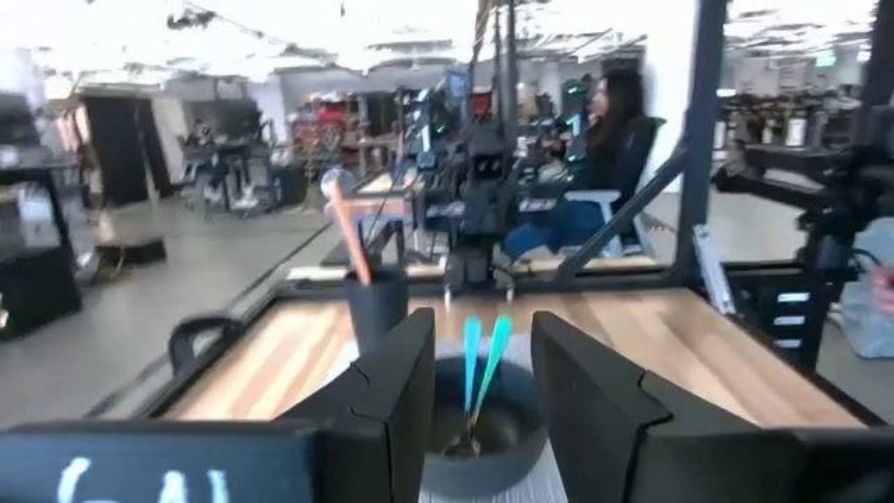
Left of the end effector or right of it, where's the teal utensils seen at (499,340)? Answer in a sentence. To line up with the teal utensils seen at (499,340), the gripper must shift right.
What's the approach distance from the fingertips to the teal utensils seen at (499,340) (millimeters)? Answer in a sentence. For the fingertips to be even with the teal utensils seen at (499,340), the arm must advance 301 mm.
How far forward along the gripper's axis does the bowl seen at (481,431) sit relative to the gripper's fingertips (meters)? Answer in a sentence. Along where the gripper points, the separation between its tips and the bowl seen at (481,431) is 0.255 m.
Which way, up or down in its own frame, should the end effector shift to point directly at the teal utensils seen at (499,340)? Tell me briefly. It's down in the gripper's frame.
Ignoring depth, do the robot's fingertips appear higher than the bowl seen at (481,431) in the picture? Yes.
